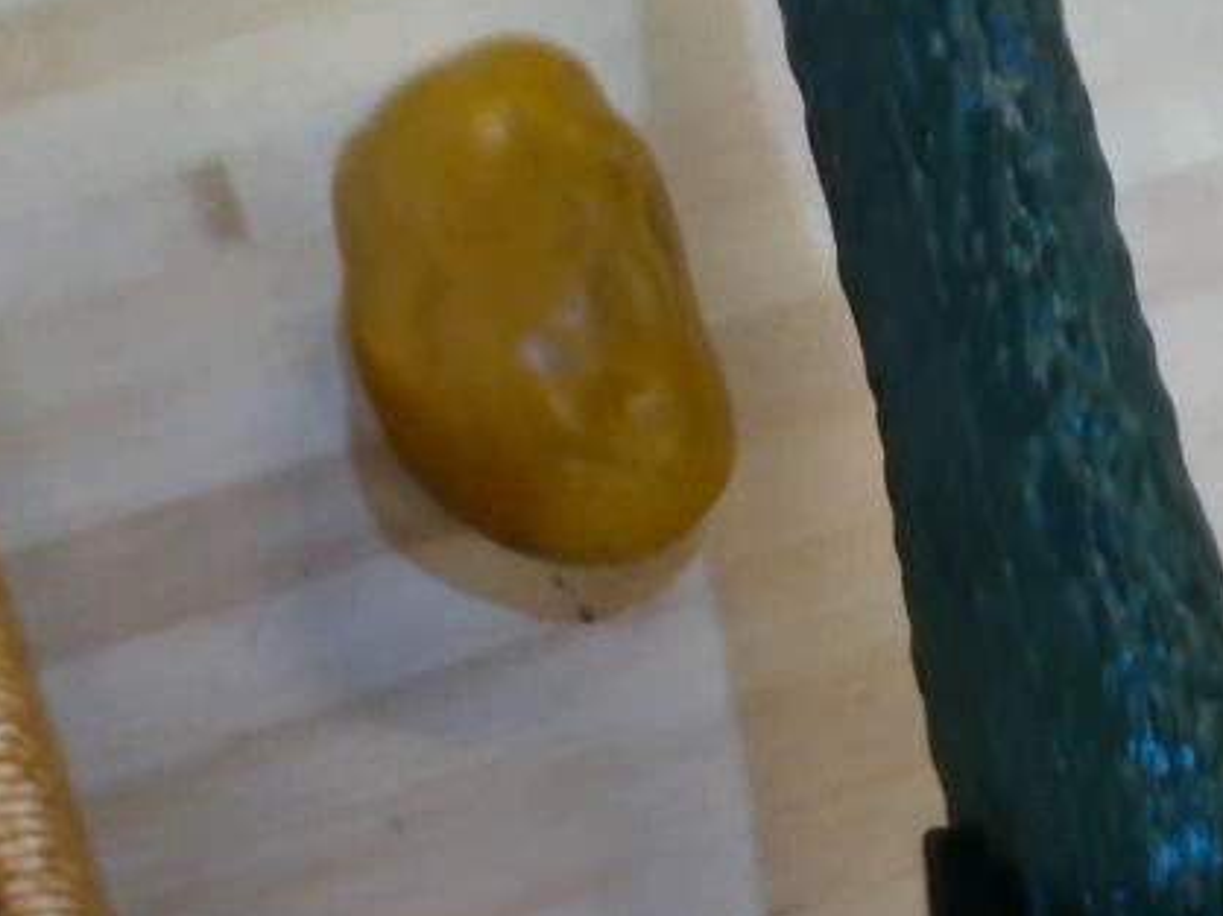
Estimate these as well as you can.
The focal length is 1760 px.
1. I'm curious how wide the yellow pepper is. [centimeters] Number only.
5.7
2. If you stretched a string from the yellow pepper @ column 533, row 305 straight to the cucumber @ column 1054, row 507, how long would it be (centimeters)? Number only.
13.8
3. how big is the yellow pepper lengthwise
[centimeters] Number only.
8.9
